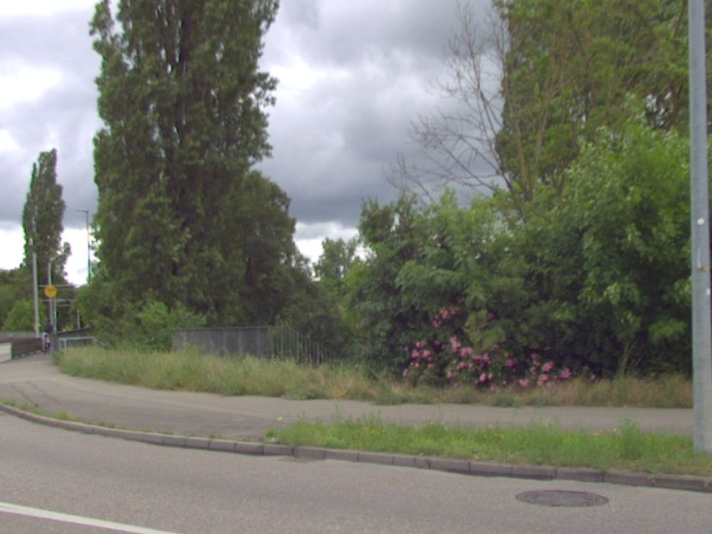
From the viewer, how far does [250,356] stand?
19283 mm

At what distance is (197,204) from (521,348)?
19.2 metres

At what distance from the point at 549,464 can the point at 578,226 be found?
27.1 feet

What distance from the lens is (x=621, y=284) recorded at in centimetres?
1446

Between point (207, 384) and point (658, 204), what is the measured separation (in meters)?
10.4

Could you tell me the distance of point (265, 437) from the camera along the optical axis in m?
11.3

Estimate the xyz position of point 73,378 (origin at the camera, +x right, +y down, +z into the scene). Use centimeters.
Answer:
(-887, 339, 2567)

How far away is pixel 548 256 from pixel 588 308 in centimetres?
124

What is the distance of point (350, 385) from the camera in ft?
55.0

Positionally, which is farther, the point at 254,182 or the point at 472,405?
the point at 254,182

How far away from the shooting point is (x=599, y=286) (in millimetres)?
15583

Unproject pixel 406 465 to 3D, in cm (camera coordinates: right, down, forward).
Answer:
(60, 230, 983)

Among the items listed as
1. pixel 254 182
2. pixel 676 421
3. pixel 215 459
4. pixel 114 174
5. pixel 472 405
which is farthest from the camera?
pixel 254 182

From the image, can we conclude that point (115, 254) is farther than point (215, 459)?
Yes

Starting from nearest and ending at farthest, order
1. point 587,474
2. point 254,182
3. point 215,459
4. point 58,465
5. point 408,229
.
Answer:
point 587,474 → point 58,465 → point 215,459 → point 408,229 → point 254,182

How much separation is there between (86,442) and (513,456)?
661 cm

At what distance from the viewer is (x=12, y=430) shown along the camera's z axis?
1382 centimetres

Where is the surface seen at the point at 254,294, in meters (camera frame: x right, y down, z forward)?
(-4.96, 1.34, 40.30)

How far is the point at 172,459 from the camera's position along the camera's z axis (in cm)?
1029

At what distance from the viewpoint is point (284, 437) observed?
36.6ft

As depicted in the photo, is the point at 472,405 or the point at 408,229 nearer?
the point at 472,405

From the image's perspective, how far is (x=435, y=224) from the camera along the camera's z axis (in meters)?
17.5

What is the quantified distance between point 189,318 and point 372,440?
1856cm
